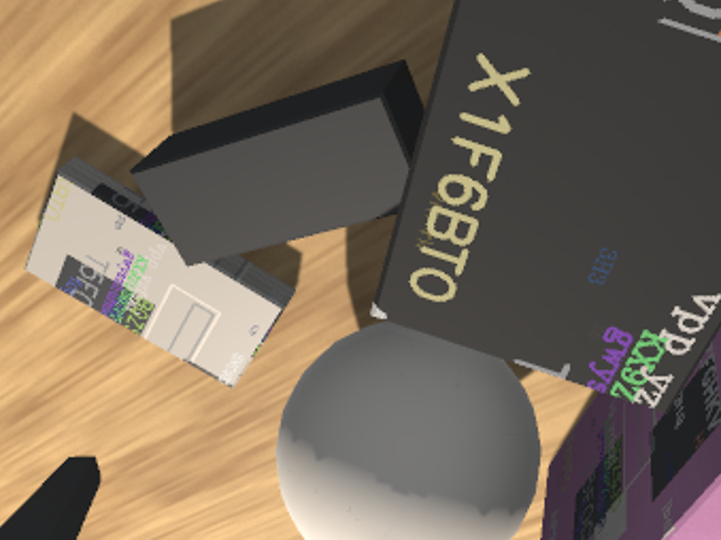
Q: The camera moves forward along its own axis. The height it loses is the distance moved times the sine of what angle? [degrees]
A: 53 degrees
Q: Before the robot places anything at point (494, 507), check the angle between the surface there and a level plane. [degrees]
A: 50 degrees
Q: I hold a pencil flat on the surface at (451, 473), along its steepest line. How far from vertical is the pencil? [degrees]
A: 41 degrees
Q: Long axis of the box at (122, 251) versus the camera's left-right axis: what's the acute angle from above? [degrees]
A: 29 degrees
